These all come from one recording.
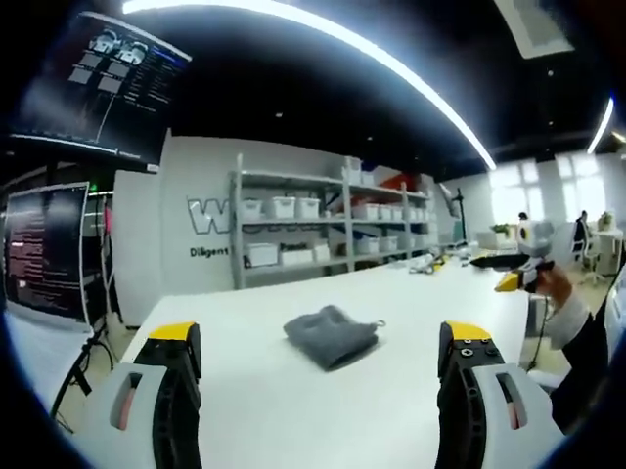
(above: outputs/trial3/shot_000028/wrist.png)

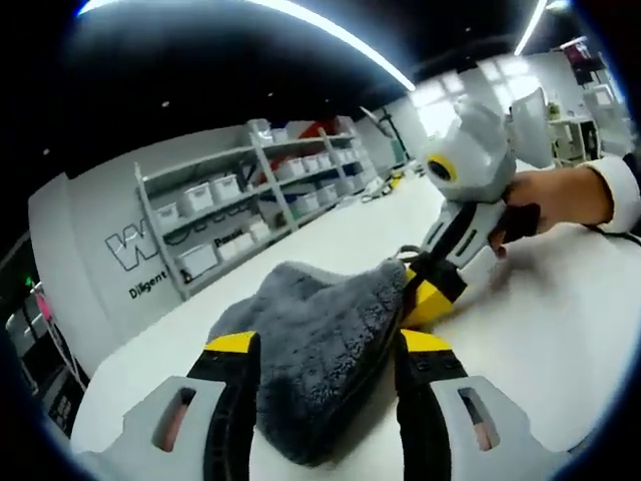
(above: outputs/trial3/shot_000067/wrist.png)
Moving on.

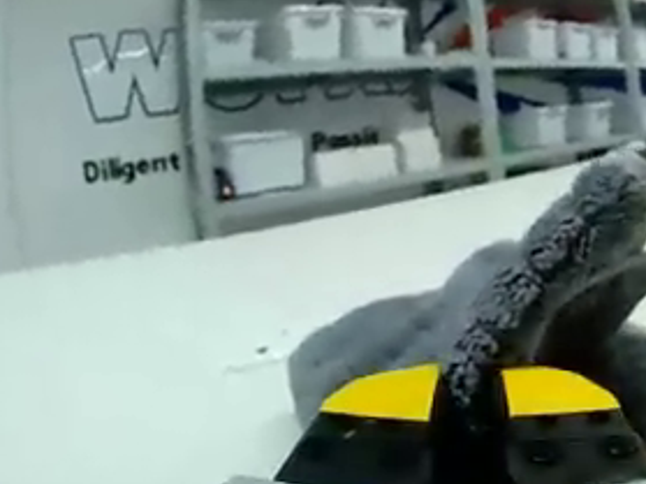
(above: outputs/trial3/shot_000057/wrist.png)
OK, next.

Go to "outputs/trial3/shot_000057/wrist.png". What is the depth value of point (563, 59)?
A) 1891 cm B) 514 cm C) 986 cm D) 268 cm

D

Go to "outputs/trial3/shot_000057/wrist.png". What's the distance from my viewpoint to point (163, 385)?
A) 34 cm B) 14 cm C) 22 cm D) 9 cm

A

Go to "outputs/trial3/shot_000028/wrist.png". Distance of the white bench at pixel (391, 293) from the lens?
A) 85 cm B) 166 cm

A

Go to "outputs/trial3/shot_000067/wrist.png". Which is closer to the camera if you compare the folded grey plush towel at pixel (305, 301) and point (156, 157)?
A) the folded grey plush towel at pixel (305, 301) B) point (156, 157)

A

